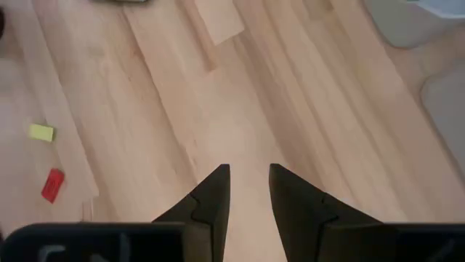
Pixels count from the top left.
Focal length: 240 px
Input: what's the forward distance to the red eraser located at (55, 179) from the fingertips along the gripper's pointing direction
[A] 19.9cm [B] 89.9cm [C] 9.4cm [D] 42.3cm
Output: A
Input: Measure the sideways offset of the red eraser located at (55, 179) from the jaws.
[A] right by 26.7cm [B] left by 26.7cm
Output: B
